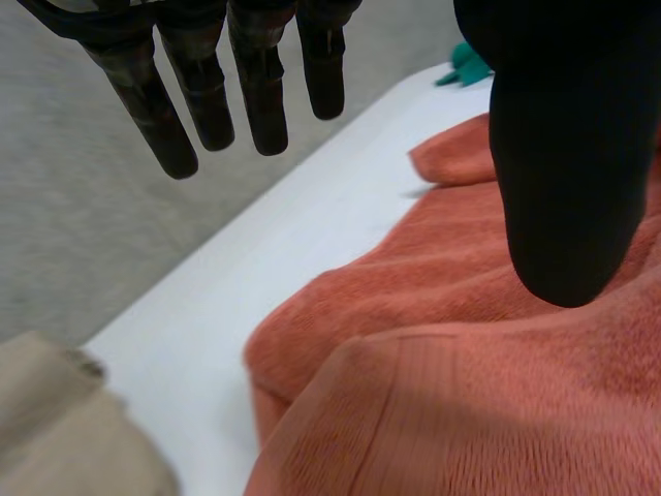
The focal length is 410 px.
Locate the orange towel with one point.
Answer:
(496, 393)

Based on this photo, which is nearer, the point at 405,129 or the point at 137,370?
the point at 137,370

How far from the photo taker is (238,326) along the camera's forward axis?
14.97 inches

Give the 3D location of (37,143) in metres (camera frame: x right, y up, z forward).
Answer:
(-0.378, 0.140, 0.517)

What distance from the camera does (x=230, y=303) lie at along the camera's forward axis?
425 mm

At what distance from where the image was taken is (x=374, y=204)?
0.45 meters

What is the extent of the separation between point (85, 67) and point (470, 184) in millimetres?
522

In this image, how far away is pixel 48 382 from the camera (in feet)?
0.81

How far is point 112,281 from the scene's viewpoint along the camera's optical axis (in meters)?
0.59

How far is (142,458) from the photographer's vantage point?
0.23 meters

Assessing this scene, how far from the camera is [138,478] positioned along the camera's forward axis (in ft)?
0.73

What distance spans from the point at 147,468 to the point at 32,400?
0.08 m

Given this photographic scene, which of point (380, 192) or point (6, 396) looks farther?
point (380, 192)

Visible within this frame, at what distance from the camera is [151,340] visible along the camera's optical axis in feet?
1.47

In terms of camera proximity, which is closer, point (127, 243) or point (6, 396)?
point (6, 396)

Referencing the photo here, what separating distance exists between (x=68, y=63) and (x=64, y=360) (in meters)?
0.45

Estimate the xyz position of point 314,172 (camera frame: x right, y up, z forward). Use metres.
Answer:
(-0.027, 0.128, 0.653)

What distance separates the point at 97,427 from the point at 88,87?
48.5 centimetres
